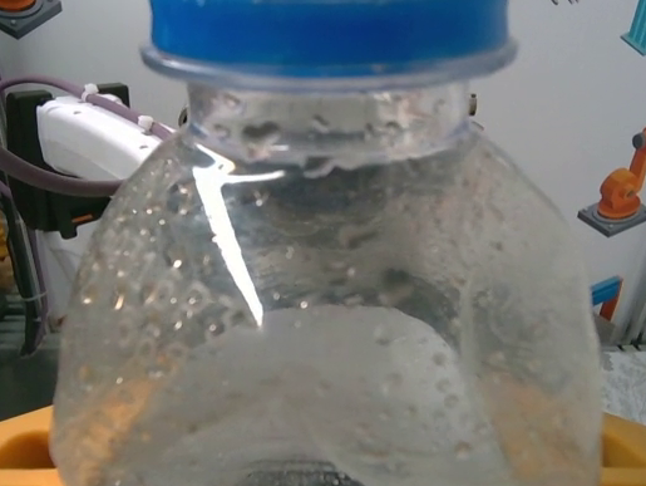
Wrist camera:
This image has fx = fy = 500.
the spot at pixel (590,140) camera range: 739 millimetres
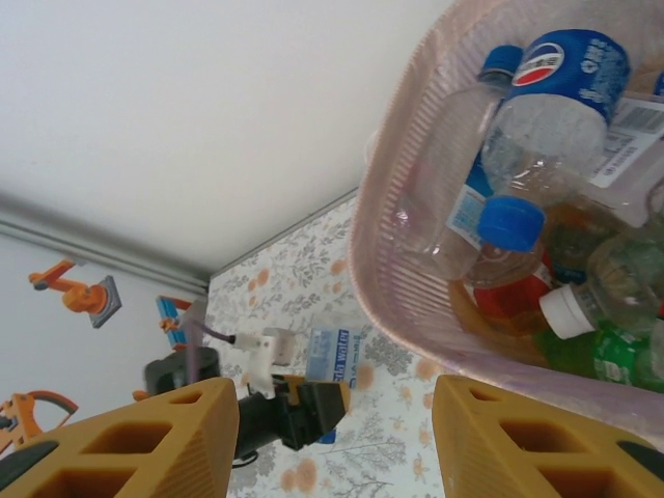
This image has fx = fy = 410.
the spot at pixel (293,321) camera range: 756 millimetres
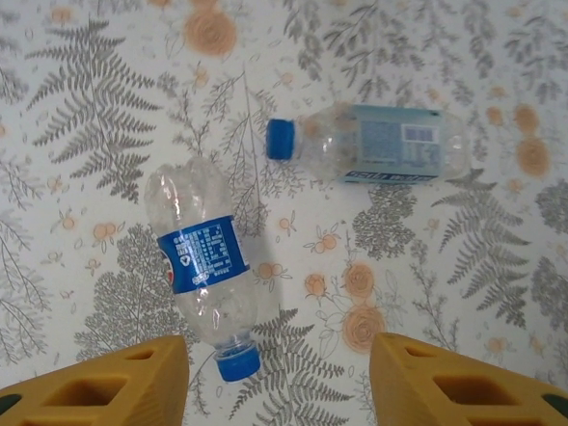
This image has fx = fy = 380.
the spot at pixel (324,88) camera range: 352 millimetres
